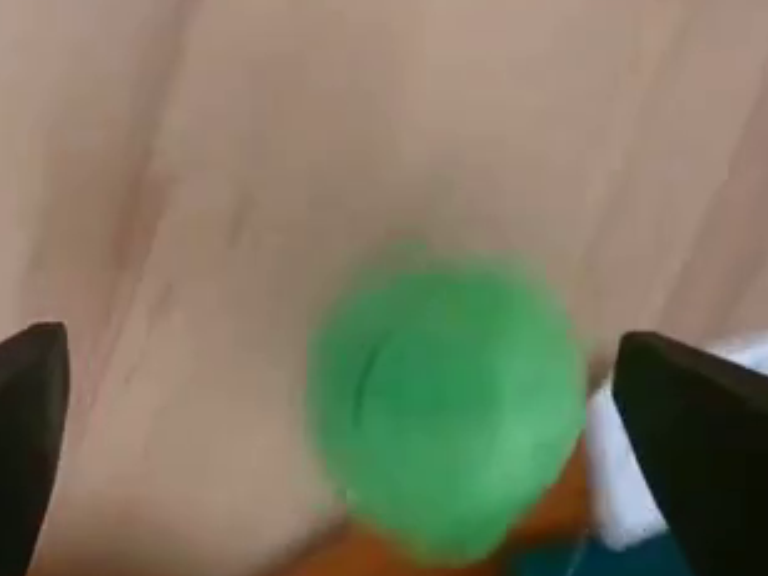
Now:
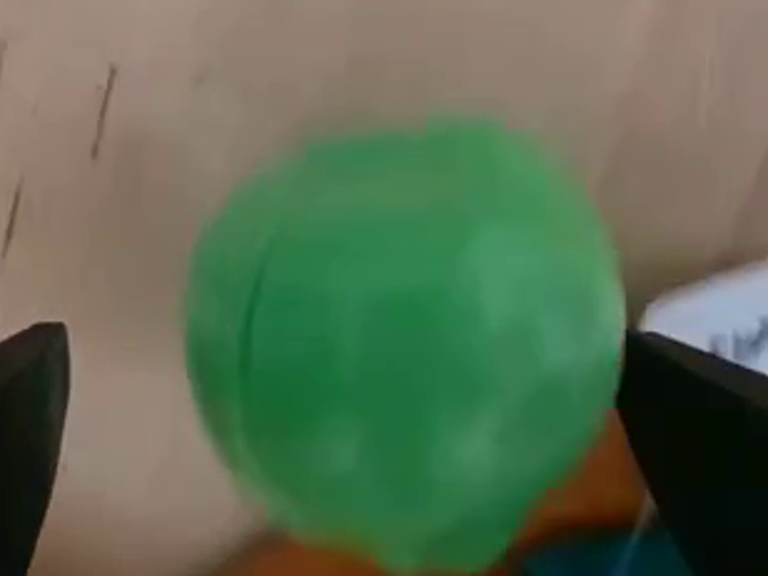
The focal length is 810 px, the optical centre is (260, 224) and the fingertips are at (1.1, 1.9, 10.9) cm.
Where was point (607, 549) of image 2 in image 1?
[565, 554]
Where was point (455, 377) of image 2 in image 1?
[479, 422]
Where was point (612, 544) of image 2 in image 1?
[568, 551]
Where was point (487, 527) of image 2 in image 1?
[489, 529]
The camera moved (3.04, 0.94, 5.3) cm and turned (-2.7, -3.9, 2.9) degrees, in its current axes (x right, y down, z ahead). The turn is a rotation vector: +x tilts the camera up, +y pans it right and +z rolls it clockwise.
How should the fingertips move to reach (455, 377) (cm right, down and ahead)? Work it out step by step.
Same point in image 1: (479, 422)
Lens distortion: small
Without the rotation = (479, 422) rotated by (2.7, 3.9, -2.9) degrees = (546, 373)
Shift in x = 546 - 455 = 91 px
Pixels from centre = 546 - 260 = 286 px
Depth = (focal length · move right - pixels from centre · move ahead) / shift = (810 · 3.04 - 286 · 5.3) / 91 = (2462.4 - 1515.8) / 91 = 946.6 / 91 = 10.4 cm
Right of the camera = (x - centre x) · depth / focal length = (455 - 260) · 10.4 / 810 = 2.5 cm
Down from the camera = (y - centre y) · depth / focal length = (377 - 224) · 10.4 / 810 = 2.0 cm
Offset = (right, down, depth) - fingertips = (2.5, 2.0, 10.4) - (1.1, 1.9, 10.9) = (1.4, 0.1, -0.5) cm
Between the fingers? yes
